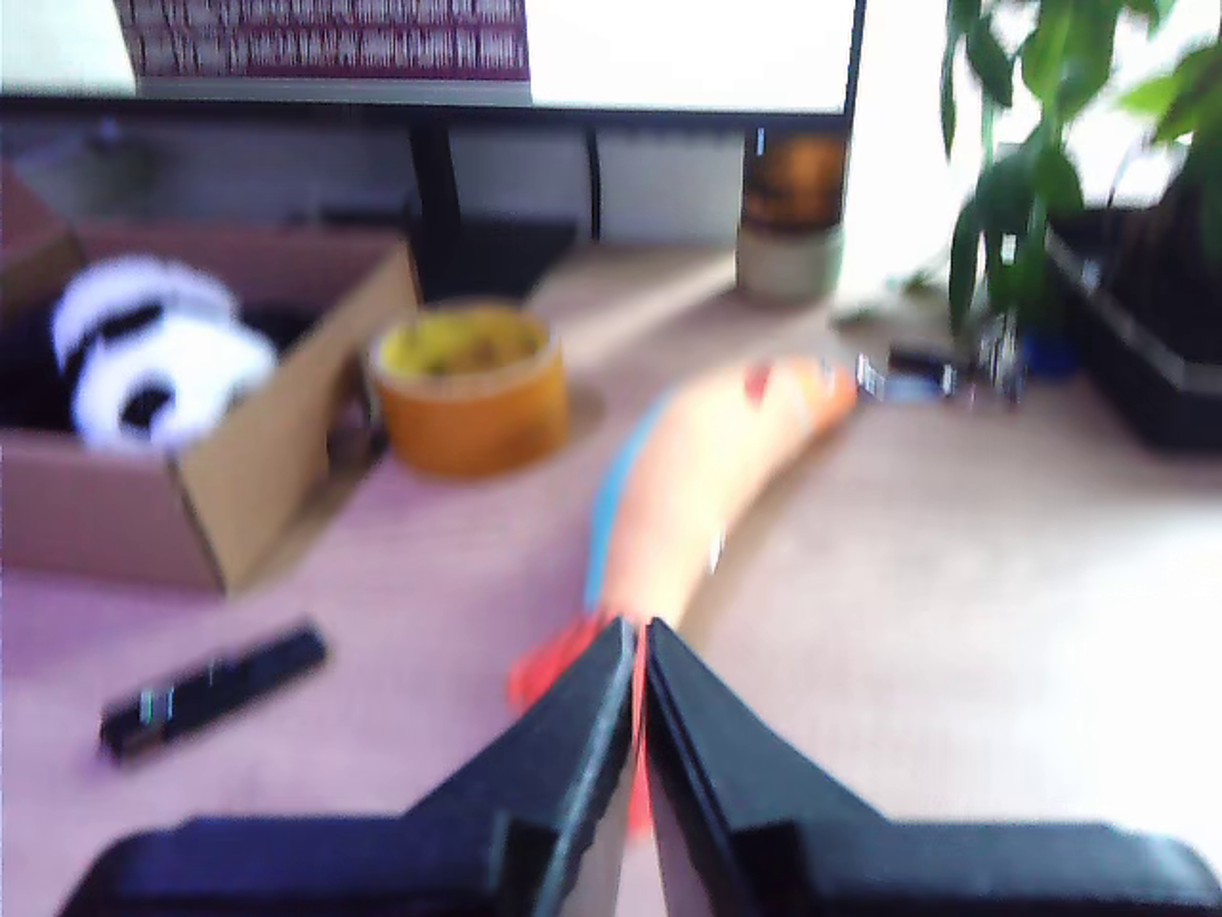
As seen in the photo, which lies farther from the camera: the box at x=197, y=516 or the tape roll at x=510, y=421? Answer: The tape roll
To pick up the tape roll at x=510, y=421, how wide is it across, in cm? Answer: 8.0 cm
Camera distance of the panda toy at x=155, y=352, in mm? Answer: 333 mm
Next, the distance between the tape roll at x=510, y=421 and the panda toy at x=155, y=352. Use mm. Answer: 139 mm
